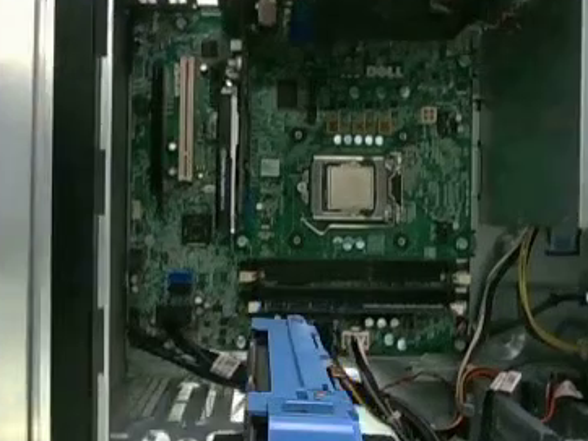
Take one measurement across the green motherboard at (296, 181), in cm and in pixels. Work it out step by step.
Real size ≈ 24.6 cm
Edge pixels: (130, 176), (471, 187)
Apparent size = √((471 - 130)² + (187 - 176)²) = 341 px
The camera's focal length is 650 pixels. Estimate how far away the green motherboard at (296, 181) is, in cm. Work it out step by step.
Depth = focal length × real size / apparent size = 650 × 24.6 / 341 = 46.9 cm
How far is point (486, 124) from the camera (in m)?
0.465
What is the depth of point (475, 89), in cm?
47.3
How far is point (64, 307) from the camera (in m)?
0.305
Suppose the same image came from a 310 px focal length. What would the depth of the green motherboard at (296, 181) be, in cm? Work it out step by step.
Depth = focal length × real size / apparent size = 310 × 24.6 / 341 = 22.4 cm
